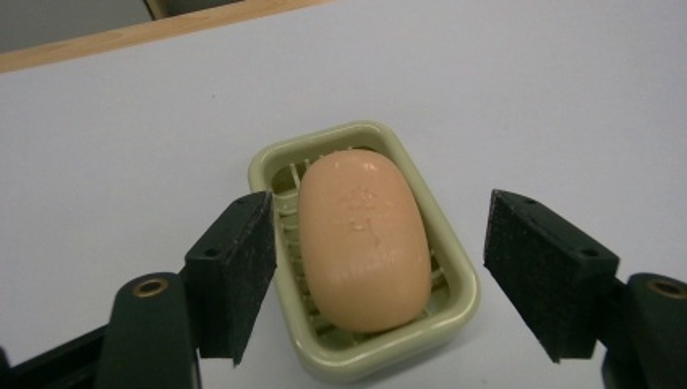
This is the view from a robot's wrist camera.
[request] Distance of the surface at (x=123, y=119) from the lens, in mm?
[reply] Approximately 249 millimetres.
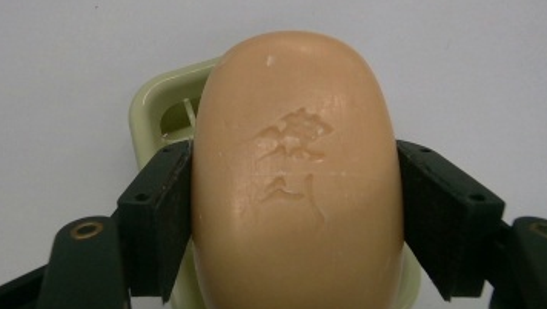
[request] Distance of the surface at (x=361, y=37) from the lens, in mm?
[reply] Approximately 192 millimetres.
